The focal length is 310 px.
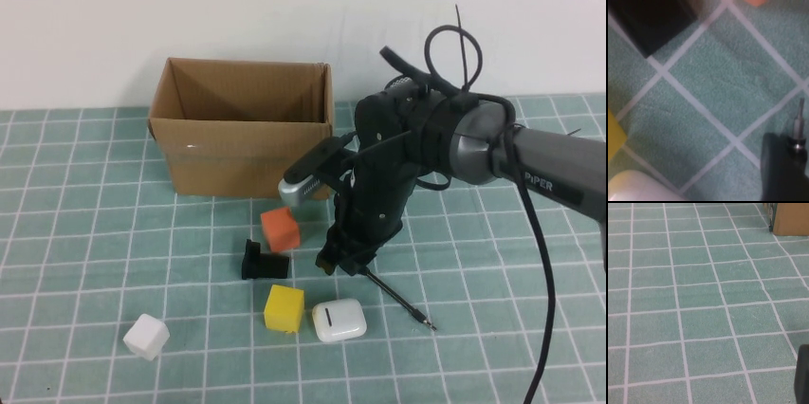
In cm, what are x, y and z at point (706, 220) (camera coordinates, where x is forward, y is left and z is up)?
(46.8, 0.2, 12.5)

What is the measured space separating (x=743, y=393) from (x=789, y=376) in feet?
0.142

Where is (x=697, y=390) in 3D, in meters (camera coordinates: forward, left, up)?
(0.247, 0.009, -0.069)

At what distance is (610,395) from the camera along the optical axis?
0.792 feet

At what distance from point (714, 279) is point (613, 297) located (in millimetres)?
112

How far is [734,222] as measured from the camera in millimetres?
465

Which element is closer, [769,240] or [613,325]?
[613,325]

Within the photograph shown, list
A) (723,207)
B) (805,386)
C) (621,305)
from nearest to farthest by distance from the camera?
1. (805,386)
2. (621,305)
3. (723,207)

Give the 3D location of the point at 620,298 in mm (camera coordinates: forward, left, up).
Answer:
(327, 93, 5)

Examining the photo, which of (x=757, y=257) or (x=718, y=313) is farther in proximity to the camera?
(x=757, y=257)

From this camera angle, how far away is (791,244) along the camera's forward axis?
0.421 meters

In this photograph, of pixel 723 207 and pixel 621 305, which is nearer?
pixel 621 305

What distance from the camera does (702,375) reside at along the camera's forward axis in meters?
0.259

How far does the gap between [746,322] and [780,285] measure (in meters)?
0.075

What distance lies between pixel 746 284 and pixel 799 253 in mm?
99

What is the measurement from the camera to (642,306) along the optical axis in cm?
31.9

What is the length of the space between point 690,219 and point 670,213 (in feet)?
0.120

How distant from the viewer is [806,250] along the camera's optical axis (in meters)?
0.410

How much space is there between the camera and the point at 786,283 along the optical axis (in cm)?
35.6

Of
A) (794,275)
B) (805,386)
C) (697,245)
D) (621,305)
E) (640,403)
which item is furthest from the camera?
(697,245)

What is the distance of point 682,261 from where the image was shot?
0.383 meters

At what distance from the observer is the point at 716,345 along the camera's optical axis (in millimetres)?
284

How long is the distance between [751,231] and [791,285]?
0.126m
